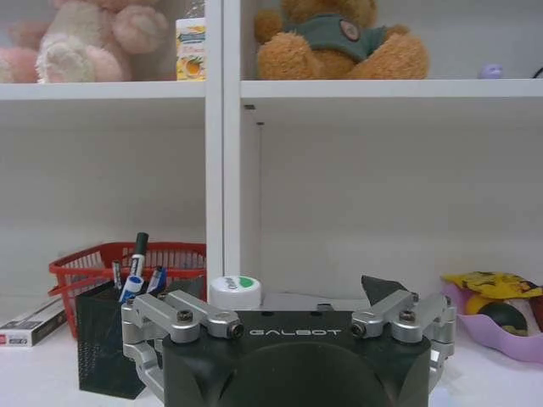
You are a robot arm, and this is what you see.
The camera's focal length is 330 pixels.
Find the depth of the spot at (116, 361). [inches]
Somewhere near 14 inches.

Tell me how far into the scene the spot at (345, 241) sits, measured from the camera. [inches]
24 inches from the camera.

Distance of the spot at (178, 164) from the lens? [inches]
Estimated at 24 inches.

